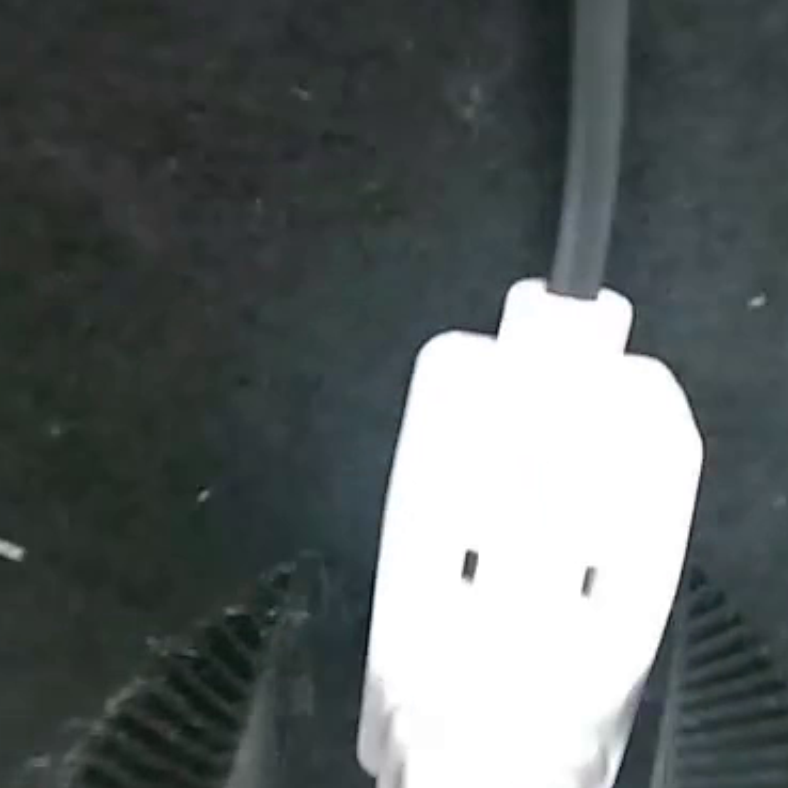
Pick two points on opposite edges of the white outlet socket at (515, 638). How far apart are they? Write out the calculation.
Physical size ≈ 3.0 cm
Endpoints: (373, 610), (649, 665)
Size in the image = √((649 − 373)² + (665 − 610)²) = 281 px
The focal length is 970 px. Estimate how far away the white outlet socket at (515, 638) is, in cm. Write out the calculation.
Depth = focal length × physical size / size in the image = 970 × 3.0 / 281 = 10.4 cm
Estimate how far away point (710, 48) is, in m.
0.094
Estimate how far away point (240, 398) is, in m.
0.111
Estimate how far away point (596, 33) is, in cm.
9.4
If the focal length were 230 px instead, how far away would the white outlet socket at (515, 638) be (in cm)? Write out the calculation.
Depth = focal length × physical size / size in the image = 230 × 3.0 / 281 = 2.5 cm
